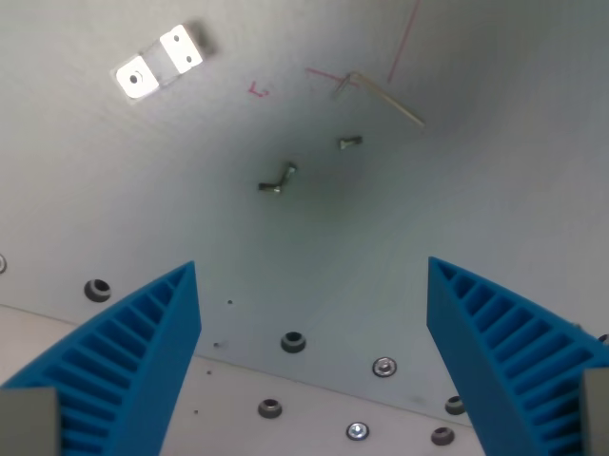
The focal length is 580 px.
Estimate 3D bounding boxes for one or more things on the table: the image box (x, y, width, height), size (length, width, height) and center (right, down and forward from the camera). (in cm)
- white plastic bracket: [114, 25, 90, 75], [4.9, 2.1, 2.8], [-8.0, -9.2, 32.9] cm

